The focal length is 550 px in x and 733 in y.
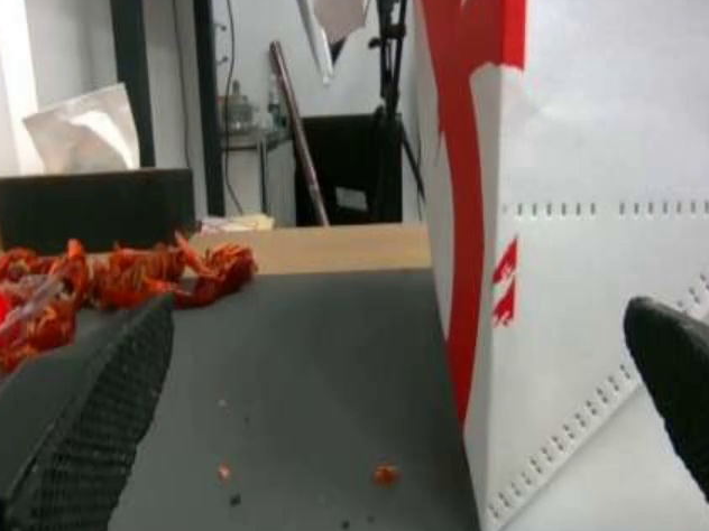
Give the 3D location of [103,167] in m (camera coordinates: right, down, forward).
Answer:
(-0.337, -0.099, 0.727)

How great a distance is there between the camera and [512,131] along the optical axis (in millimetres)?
184

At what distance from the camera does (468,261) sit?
230 mm

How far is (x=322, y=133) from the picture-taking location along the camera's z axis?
110.72 inches

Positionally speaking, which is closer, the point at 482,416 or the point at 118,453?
the point at 118,453

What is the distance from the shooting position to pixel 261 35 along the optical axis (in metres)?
2.735

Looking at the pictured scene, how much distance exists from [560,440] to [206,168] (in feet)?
4.010

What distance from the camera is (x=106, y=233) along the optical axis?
696mm

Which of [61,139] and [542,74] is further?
[61,139]

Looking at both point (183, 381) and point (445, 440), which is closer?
point (445, 440)

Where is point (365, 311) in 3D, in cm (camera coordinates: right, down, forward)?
(0.9, 3.1, 47.6)

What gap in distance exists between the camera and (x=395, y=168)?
8.260ft

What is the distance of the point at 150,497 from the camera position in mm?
260

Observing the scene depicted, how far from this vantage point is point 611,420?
7.91 inches

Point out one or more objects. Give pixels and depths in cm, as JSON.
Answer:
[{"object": "takeout bag", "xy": [653, 217], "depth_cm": 18.7}, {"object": "dark tissue box", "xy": [92, 201], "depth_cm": 68.4}]

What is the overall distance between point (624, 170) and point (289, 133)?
2586mm

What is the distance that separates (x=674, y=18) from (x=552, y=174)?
53mm

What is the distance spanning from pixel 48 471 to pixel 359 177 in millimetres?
2651
